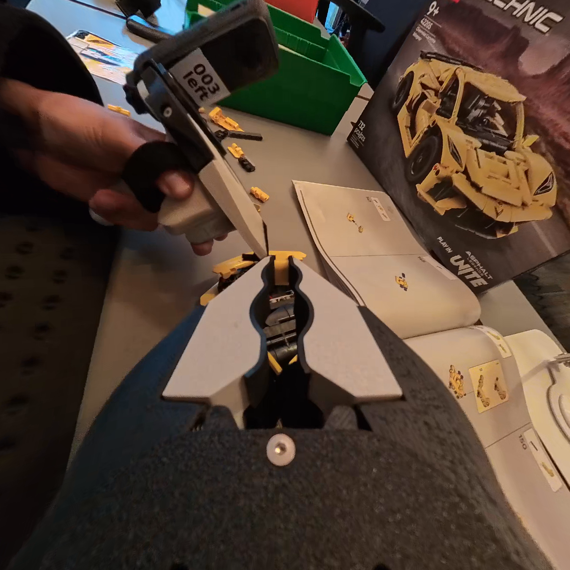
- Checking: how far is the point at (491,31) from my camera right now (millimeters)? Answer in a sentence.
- Relative to the camera, the point at (491,31) sits at a depth of 292 mm.
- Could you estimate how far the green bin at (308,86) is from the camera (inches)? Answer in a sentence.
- Seen from the camera, the green bin at (308,86) lies at a depth of 15.7 in.
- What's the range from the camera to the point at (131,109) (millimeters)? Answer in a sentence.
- From the lens, the point at (131,109) is about 328 mm away.
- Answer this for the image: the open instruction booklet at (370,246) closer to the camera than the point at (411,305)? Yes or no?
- No.
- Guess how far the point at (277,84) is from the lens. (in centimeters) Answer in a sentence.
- The range from the camera to the point at (277,84) is 38.9 cm.
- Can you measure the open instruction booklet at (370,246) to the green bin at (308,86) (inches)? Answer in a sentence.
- From the open instruction booklet at (370,246) to the green bin at (308,86) it is 11.6 in.
